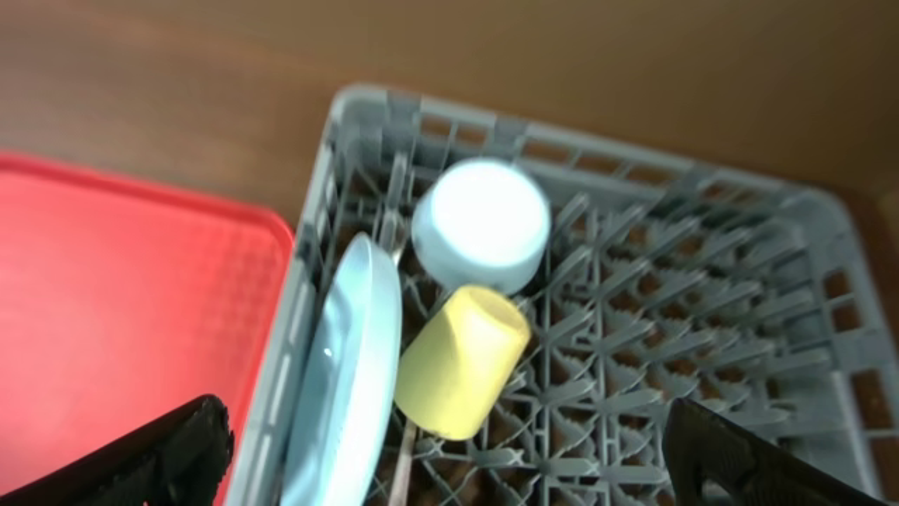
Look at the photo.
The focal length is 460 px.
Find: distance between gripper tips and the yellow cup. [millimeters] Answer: 191
